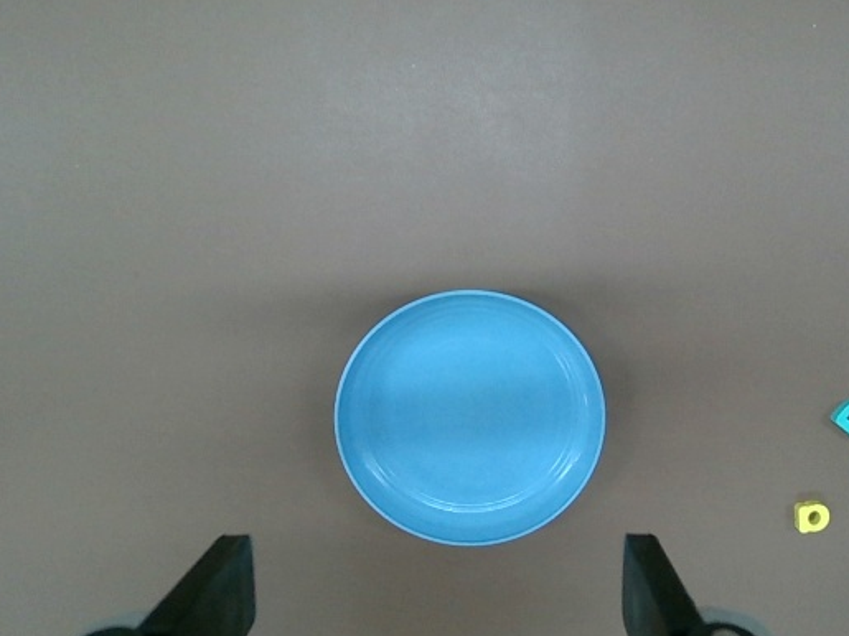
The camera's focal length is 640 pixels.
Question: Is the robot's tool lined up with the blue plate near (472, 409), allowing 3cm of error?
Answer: no

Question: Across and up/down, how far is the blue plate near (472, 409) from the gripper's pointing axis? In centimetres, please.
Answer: right by 0.4 / down by 4.2

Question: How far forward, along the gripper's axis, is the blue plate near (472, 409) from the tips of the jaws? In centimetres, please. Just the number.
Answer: 31.8

